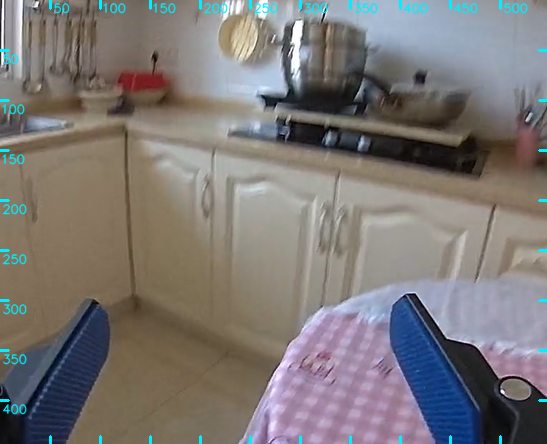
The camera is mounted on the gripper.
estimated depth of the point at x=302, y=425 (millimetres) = 393
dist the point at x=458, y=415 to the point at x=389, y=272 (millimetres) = 1076
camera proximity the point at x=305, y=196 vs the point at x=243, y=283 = point at x=305, y=196
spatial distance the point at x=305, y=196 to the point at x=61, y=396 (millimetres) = 1116
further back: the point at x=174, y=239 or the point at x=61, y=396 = point at x=174, y=239
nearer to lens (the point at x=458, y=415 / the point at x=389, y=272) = point at x=458, y=415
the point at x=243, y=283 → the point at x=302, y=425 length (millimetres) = 1013
